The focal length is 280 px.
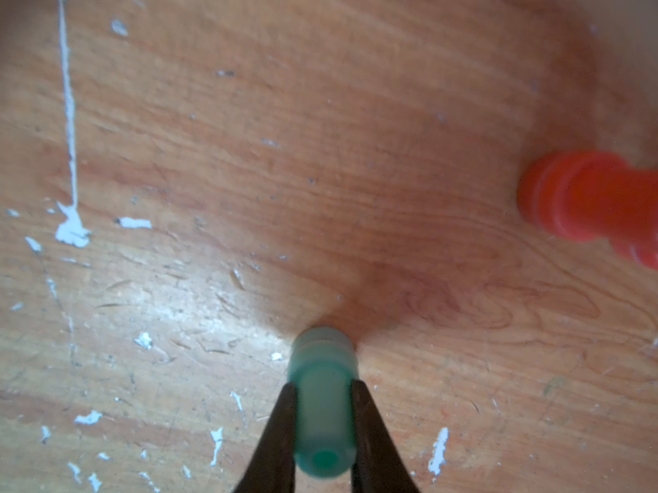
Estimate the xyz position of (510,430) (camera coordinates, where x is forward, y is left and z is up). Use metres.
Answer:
(0.133, -0.086, -0.081)

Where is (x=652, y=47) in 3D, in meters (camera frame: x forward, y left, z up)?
(0.087, -0.101, 0.058)

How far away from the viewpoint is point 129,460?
0.123 meters

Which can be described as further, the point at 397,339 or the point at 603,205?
the point at 397,339

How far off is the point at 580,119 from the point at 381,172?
68 mm

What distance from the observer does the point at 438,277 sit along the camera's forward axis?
0.348 feet

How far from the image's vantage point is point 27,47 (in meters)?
0.075

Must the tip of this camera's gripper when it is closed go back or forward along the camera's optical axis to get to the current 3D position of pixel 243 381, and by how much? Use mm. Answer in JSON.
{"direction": "forward", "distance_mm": 18}

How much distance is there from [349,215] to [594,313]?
0.362ft

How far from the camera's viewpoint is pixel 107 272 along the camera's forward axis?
3.79 inches

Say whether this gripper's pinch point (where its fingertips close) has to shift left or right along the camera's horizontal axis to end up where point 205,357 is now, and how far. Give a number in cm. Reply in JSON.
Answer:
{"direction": "left", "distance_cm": 4.8}

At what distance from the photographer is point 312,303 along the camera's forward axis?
106 mm

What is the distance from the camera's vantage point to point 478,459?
0.138m

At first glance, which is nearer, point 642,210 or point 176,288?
point 642,210

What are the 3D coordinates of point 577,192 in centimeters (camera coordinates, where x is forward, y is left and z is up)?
(8.3, -7.4, 1.5)

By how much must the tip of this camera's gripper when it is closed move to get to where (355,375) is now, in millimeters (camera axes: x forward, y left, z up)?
(0, -10, 7)

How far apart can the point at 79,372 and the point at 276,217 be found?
9.8 centimetres

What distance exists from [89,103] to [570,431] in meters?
0.230

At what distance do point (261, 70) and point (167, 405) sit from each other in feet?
0.409

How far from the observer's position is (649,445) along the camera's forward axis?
143mm

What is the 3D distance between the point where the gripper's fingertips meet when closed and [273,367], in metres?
0.028

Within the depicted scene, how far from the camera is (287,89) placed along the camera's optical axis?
83 millimetres

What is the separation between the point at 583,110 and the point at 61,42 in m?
0.160

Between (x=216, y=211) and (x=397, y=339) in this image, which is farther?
(x=397, y=339)

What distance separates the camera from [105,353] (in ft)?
0.347
